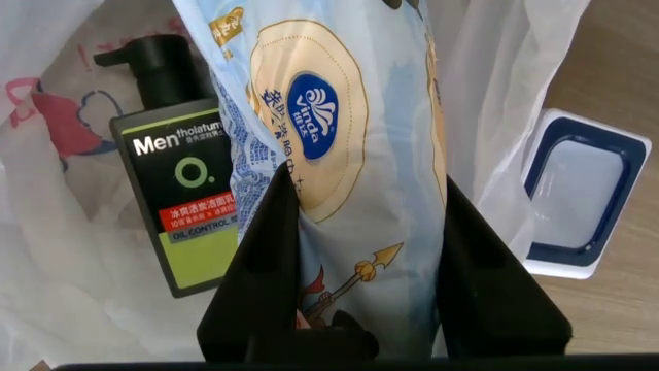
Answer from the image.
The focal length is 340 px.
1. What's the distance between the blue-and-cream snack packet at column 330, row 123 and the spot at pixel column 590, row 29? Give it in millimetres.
~265mm
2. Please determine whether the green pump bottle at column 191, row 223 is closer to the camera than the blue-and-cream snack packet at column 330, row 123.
no
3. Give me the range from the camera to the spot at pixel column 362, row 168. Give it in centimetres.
~8.3cm
